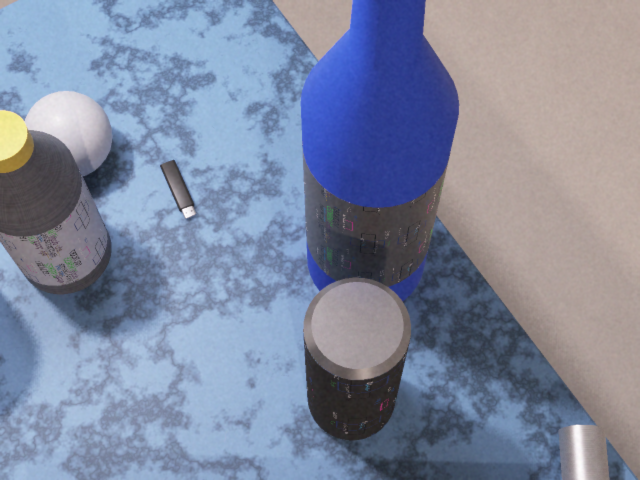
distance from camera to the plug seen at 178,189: 67.0 cm.
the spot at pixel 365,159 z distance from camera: 46.5 cm.
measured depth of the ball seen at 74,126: 63.4 cm.
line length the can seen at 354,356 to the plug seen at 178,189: 23.1 cm.
